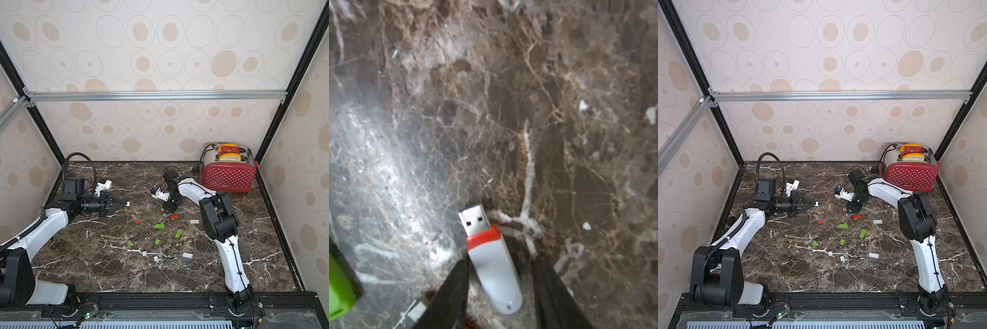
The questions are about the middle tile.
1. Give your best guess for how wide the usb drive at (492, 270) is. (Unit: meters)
0.019 meters
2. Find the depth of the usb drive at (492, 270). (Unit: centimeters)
9.0 centimeters
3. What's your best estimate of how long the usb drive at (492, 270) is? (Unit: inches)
2.2 inches
